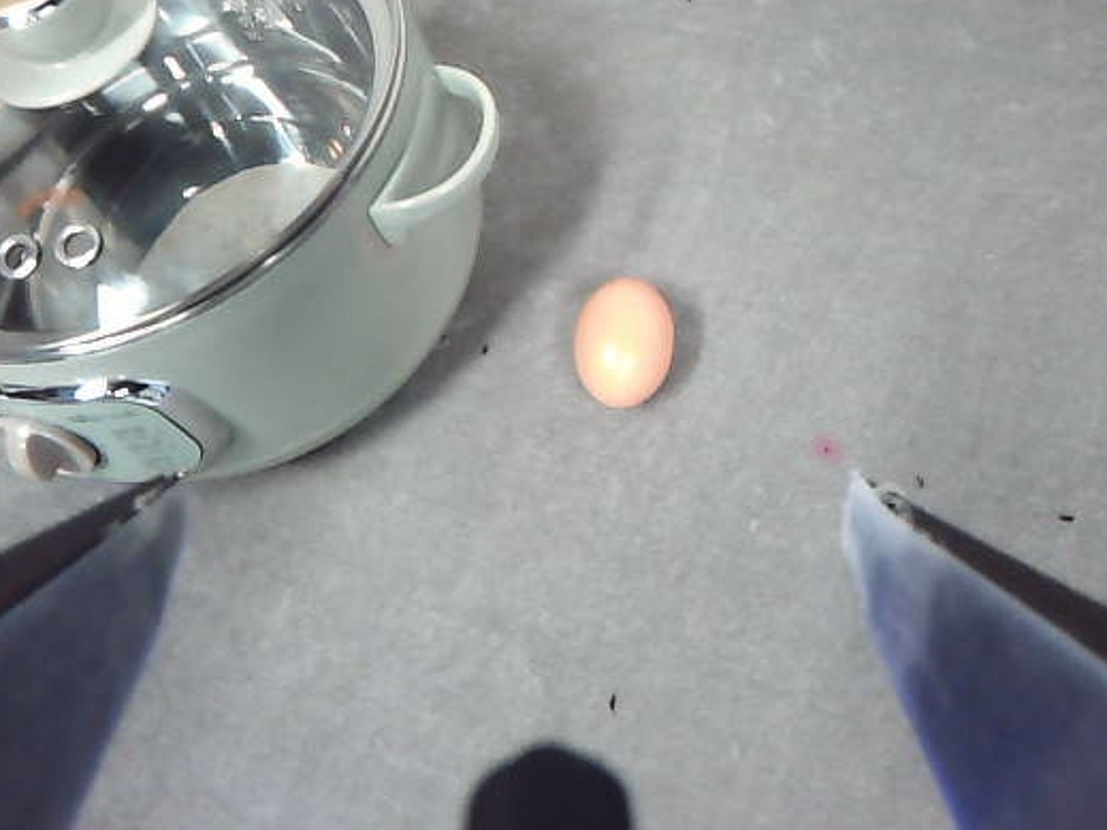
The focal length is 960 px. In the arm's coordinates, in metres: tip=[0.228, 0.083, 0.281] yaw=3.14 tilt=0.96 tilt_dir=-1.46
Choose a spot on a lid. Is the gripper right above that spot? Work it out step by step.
Lid: at (129, 109)
Where the gripper would land: (656, 805)
Error right in the picture ~ -0.221 m
Error up in the picture ~ 0.283 m
Picture right, in the arm's axes = (cos(yaw), sin(yaw)) = (cos(3.14), sin(3.14)) = (-1.000, 0.002)
Picture up, in the arm's axes = (-sin(yaw), cos(yaw)) = (-0.002, -1.000)
Move = error right * picture right + error up * picture up = -0.221 * (-1.000, 0.002) + 0.283 * (-0.002, -1.000) = (0.220, -0.283) m
New position = tip + move = (0.228, 0.083) + (0.220, -0.283) = (0.448, -0.200) m
Distance to move = sqrt(0.220**2 + (-0.283)**2) = 0.358 m
Lined up (within 0.02 m)? 0.358 >= 0.02, so no
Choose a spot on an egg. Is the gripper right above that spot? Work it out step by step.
Egg: at (621, 340)
Where the gripper would land: (656, 805)
Error right in the picture ~ -0.001 m
Error up in the picture ~ 0.166 m
Picture right, in the arm's axes = (cos(yaw), sin(yaw)) = (cos(3.14), sin(3.14)) = (-1.000, 0.002)
Picture up, in the arm's axes = (-sin(yaw), cos(yaw)) = (-0.002, -1.000)
Move = error right * picture right + error up * picture up = -0.001 * (-1.000, 0.002) + 0.166 * (-0.002, -1.000) = (0.001, -0.166) m
New position = tip + move = (0.228, 0.083) + (0.001, -0.166) = (0.229, -0.083) m
Distance to move = sqrt(0.001**2 + (-0.166)**2) = 0.166 m
Lined up (within 0.02 m)? 0.166 >= 0.02, so no
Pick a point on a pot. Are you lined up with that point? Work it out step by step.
Pot: at (167, 163)
Where the gripper would land: (656, 805)
Error right in the picture ~ -0.218 m
Error up in the picture ~ 0.280 m
Picture right, in the arm's axes = (cos(yaw), sin(yaw)) = (cos(3.14), sin(3.14)) = (-1.000, 0.002)
Picture up, in the arm's axes = (-sin(yaw), cos(yaw)) = (-0.002, -1.000)
Move = error right * picture right + error up * picture up = -0.218 * (-1.000, 0.002) + 0.280 * (-0.002, -1.000) = (0.217, -0.280) m
New position = tip + move = (0.228, 0.083) + (0.217, -0.280) = (0.445, -0.197) m
Distance to move = sqrt(0.217**2 + (-0.280)**2) = 0.354 m
Lined up (within 0.02 m)? 0.354 >= 0.02, so no
